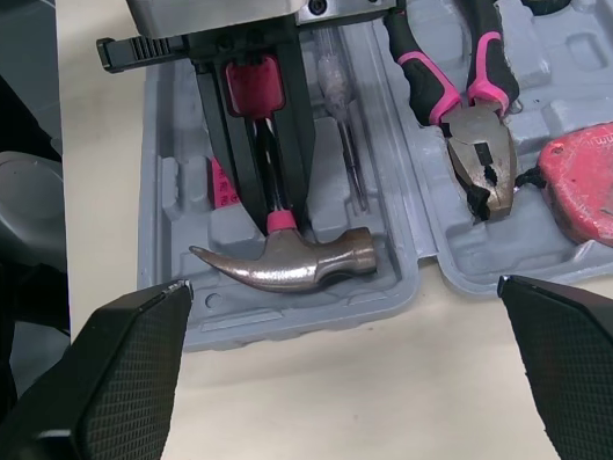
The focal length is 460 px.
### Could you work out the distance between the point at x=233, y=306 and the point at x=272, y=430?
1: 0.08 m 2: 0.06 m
2

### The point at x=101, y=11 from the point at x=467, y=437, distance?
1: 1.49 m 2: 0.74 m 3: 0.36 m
3

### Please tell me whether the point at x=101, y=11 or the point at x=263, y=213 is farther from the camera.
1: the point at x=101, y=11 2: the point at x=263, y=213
1

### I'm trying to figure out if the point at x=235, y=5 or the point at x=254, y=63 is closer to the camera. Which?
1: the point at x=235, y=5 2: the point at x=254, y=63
1

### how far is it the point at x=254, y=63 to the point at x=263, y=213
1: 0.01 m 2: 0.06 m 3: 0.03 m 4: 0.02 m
2

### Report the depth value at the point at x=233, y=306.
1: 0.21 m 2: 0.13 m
1

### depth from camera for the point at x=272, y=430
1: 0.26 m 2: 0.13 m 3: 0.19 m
3

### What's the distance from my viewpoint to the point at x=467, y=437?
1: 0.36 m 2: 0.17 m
2

